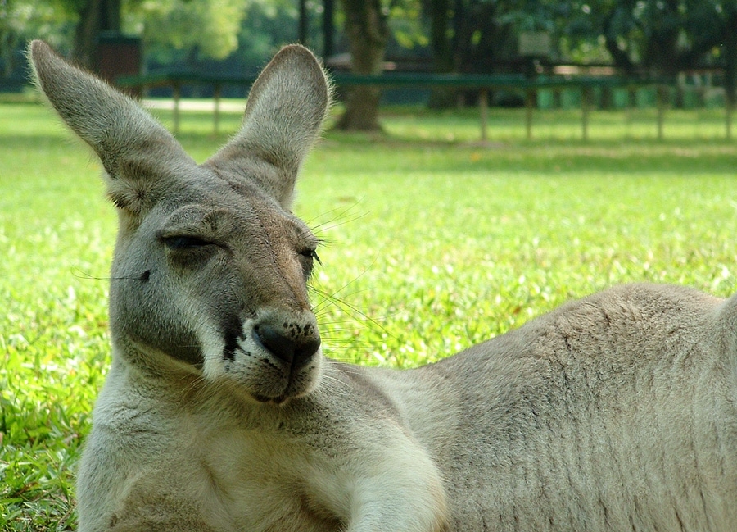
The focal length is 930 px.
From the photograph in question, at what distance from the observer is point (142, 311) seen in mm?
2904

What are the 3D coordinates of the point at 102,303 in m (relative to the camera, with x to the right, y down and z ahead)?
(-1.84, 0.26, 6.47)

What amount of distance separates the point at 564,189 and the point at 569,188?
158 millimetres

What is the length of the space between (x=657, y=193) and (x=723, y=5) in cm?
1593

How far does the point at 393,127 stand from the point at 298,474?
25768 millimetres

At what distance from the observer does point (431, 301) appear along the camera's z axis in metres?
6.21

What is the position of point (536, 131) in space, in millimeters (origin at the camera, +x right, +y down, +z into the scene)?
(4568, -3645, 25312)

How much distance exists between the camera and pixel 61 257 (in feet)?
26.7

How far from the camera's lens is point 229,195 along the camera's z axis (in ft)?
9.74

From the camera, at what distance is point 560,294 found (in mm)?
6090

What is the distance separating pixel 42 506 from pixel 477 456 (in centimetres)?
181

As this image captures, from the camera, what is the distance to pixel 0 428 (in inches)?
173

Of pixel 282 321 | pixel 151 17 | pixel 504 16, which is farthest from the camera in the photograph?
pixel 151 17

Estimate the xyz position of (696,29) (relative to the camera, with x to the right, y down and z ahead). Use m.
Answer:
(10.40, -7.50, 29.56)

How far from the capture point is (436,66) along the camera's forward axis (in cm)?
3634

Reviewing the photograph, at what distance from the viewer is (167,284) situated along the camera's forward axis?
285 centimetres

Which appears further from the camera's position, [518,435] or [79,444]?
[79,444]

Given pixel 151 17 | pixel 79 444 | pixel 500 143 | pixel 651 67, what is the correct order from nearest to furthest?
pixel 79 444
pixel 500 143
pixel 651 67
pixel 151 17

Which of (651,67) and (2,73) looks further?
(2,73)

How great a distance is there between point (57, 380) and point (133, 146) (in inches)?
83.0

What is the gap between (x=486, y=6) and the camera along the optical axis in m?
39.1

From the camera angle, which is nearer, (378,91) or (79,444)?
(79,444)

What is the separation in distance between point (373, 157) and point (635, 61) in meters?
29.8
